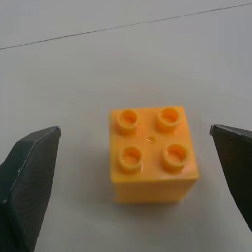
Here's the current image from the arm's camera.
Question: Set the gripper width for the orange-yellow cube at (152, 154): how wide is it, in cm? Answer in JSON.
Answer: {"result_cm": 3.1}

Question: Range to the orange-yellow cube at (152, 154), in cm? Answer in JSON.
Answer: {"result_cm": 8.4}

